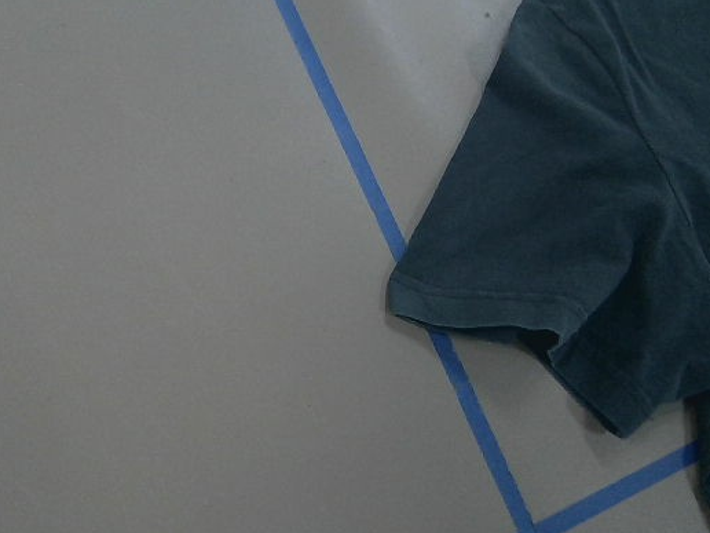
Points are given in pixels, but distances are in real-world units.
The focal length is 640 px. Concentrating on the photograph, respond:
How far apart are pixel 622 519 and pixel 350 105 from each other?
0.272 metres

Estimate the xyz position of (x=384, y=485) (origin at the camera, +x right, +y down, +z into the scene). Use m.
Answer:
(0.015, 0.111, 0.329)

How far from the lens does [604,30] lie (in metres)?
0.413

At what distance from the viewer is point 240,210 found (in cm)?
35.4

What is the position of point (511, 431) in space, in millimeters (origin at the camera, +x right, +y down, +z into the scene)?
(83, 88, 346)

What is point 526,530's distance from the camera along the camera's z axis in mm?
334

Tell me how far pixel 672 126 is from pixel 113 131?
338mm

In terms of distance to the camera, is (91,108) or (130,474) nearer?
(130,474)

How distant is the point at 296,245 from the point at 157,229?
76 mm

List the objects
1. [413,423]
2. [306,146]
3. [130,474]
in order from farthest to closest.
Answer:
1. [306,146]
2. [413,423]
3. [130,474]

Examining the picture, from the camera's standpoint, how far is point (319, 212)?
1.186 feet

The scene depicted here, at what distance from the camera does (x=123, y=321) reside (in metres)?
0.329

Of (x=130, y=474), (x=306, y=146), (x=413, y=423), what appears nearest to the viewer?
(x=130, y=474)

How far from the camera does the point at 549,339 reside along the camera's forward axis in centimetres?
36.2

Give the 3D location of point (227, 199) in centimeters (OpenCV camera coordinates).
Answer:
(-7.1, -3.8, 35.5)

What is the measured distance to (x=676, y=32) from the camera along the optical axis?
0.429m

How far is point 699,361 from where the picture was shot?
359mm

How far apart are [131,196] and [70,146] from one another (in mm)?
45

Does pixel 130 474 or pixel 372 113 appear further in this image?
pixel 372 113

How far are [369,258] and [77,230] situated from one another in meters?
0.159

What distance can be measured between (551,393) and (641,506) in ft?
0.240

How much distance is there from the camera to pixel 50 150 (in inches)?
13.61

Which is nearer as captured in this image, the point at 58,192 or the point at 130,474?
the point at 130,474
